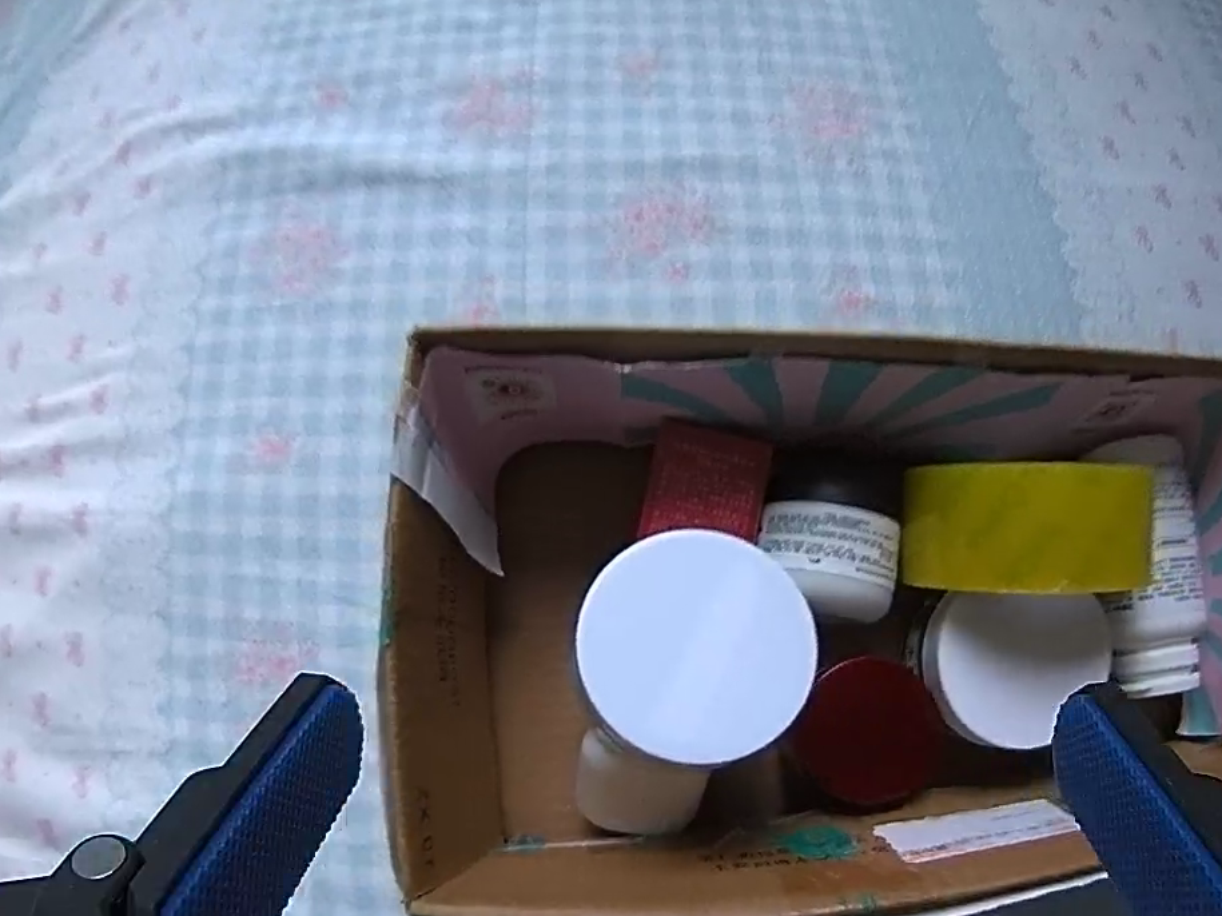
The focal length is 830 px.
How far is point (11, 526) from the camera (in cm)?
28.8
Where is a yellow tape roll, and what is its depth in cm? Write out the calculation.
Location: (980, 522)
Endpoints: (1026, 462), (1026, 592)
Span in pixels = 592 - 462 = 130 px
Actual span: about 4.1 cm
Depth = focal length * actual span / span in pixels = 830 * 4.1 / 130 = 26.2 cm
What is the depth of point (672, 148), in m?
0.370
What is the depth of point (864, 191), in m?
0.372
